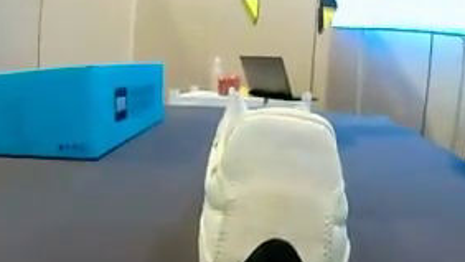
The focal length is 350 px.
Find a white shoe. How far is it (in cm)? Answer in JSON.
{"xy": [274, 206], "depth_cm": 12.9}
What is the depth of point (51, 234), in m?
0.25
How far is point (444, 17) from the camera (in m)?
1.58
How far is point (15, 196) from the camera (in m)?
0.32
